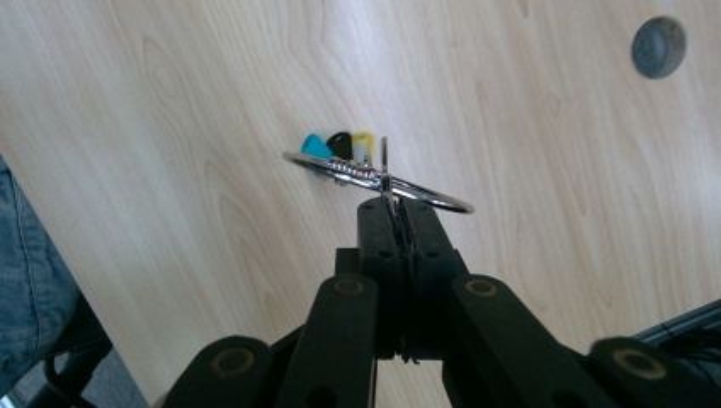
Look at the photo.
Operator: Estimate the camera's range to the surface at x=80, y=51. Use mm.
Robot: 258
Operator: How far from the camera would you say the small dark round disc near x=660, y=46 is, in mm? It may not be in the frame, in which case answer 'can't see it'.
Robot: 306
Operator: From the camera's point of view, is the surface at x=300, y=135 more than 200 millimetres away? Yes or no?
Robot: Yes
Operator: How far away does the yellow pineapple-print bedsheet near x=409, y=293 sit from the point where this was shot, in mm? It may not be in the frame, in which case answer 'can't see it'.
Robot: can't see it
